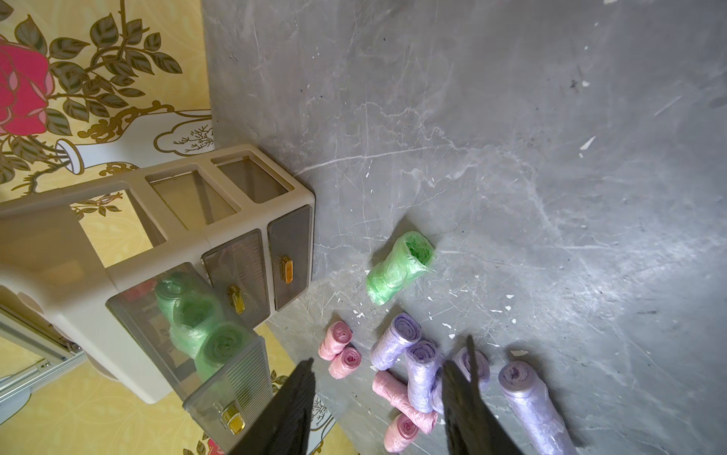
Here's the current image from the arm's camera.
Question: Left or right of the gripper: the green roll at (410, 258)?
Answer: right

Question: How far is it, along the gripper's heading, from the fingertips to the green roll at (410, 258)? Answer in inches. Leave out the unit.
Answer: 5.6

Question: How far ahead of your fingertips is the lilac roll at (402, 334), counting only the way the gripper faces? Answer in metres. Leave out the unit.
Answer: 0.167

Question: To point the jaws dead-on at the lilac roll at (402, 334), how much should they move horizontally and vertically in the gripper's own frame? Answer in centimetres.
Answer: 3.7 right, 16.2 down

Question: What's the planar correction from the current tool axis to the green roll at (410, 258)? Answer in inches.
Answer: 1.4 right, 1.7 down

